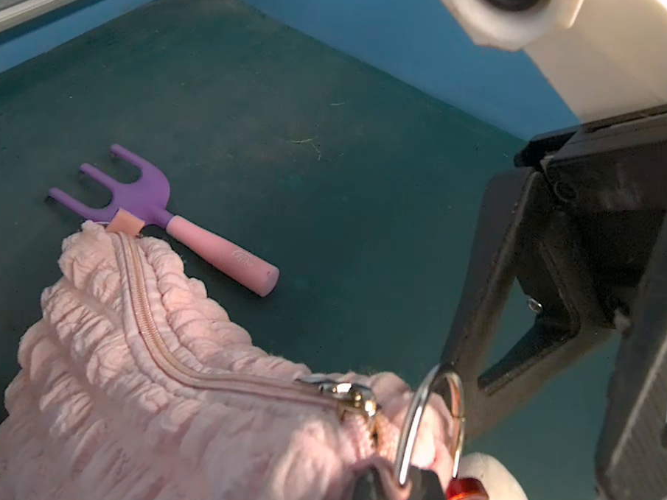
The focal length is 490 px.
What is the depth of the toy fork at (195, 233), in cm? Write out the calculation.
Real size ≈ 19.9 cm
Edges: (79, 169), (277, 278)
Apparent size = sqrt((277 - 79)^2 + (278 - 169)^2) = 226 px
Distance from the camera = focal length * real size / apparent size = 490 * 19.9 / 226 = 43.1 cm
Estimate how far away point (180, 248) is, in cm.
41.4
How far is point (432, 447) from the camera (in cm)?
11.3
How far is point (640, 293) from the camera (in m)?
0.12
